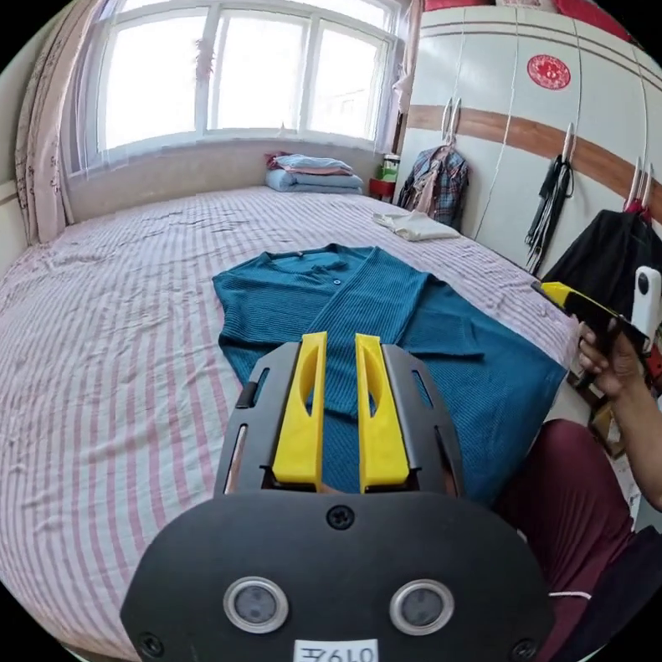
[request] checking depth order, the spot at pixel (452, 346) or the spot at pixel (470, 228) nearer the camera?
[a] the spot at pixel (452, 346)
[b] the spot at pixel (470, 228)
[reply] a
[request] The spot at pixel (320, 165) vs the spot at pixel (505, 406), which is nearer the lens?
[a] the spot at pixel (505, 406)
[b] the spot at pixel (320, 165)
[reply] a
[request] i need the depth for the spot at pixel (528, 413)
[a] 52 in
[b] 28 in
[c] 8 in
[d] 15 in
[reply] d
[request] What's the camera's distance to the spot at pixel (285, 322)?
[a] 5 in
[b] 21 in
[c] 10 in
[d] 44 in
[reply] b
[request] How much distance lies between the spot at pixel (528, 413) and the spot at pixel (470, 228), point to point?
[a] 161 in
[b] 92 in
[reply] b
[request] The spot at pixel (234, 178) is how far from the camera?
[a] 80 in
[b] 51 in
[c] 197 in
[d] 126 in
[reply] a
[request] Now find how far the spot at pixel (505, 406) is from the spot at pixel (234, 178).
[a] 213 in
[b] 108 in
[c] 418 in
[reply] b
